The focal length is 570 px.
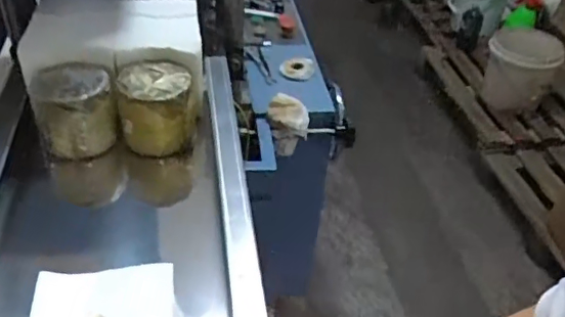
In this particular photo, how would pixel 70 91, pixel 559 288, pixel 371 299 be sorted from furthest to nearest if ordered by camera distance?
1. pixel 371 299
2. pixel 70 91
3. pixel 559 288

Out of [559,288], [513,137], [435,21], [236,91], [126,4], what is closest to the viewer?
[559,288]

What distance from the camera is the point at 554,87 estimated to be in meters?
2.357

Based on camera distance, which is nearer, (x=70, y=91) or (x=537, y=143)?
(x=70, y=91)

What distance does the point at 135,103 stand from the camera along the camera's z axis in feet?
2.395

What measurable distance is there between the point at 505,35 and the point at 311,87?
1716mm

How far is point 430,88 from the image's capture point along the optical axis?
2.466m

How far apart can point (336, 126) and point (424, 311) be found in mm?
1191

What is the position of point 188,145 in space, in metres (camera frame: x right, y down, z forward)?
(-0.126, -0.017, 0.773)

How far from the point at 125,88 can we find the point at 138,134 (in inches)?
2.70

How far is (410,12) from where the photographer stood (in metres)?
2.727

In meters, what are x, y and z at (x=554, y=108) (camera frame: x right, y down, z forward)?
(1.094, -0.200, 2.310)

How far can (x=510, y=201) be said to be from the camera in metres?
2.026

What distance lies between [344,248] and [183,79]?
1.322 m

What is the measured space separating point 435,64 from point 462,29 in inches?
11.32

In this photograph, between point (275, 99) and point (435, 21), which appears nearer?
point (275, 99)

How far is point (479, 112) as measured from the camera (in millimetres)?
2425

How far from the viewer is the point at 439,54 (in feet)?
8.759

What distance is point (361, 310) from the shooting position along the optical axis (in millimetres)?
1731

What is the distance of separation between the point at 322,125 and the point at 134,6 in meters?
0.451

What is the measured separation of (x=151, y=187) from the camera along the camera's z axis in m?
0.826

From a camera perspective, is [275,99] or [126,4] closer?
[126,4]

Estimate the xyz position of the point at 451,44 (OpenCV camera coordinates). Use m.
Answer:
(0.798, -0.538, 2.705)
